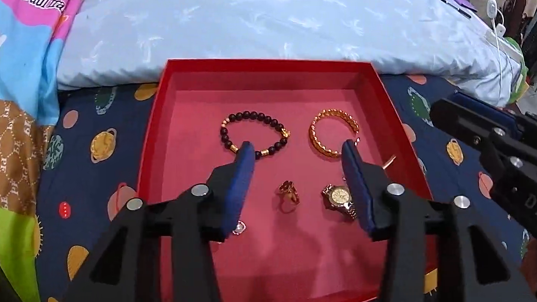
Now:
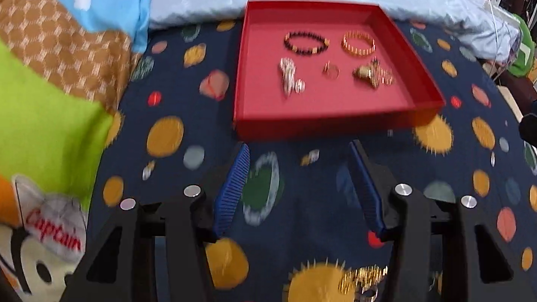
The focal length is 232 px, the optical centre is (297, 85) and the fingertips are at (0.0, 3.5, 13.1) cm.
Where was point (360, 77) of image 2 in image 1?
[332, 205]
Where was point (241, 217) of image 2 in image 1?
out of view
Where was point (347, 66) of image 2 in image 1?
[314, 179]
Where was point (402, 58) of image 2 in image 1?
[393, 150]
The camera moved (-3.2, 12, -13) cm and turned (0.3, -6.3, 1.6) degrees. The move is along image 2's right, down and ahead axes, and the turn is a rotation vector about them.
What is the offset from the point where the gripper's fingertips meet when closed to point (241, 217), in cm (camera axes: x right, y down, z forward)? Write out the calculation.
In image 1: out of view, so can't triangulate
Depth by eye: about 18.6 cm
Right of the camera: about -5.2 cm
Down from the camera: about 12.3 cm
Offset = (right, down, depth) - fingertips = (-5.2, 12.3, 18.6) - (0.0, 3.5, 13.1) = (-5.2, 8.8, 5.5) cm
Is that point where the fingertips would close? no
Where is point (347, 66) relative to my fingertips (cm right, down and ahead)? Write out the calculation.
In image 1: (314, 179)
Lens distortion: small
Without the rotation = (314, 179) rotated by (-0.3, 6.3, -1.6) degrees = (343, 181)
Shift in y = 181 - 66 = 115 px
Pixels from centre = 181 - 85 = 96 px
Depth = (focal length * move down - pixels from centre * move ahead) / shift = (232 * 12 - 96 * (-13)) / 115 = (2784 - (-1248)) / 115 = 4032 / 115 = 35.1 cm
Right of the camera: about 7.7 cm
Down from the camera: about -2.9 cm
Offset = (right, down, depth) - fingertips = (7.7, -2.9, 35.1) - (0.0, 3.5, 13.1) = (7.7, -6.4, 22.0) cm
Is that point where the fingertips would close? no
